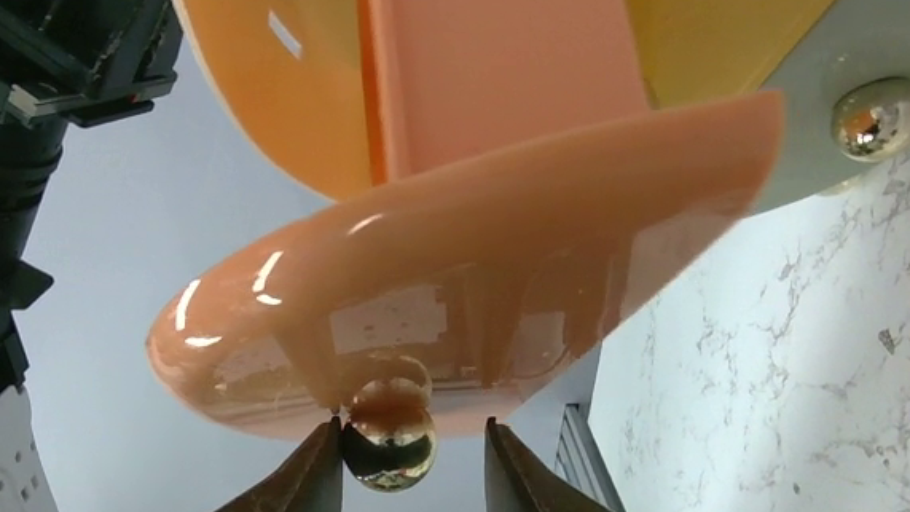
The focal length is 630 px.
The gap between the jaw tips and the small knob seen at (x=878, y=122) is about 6.2 inches.
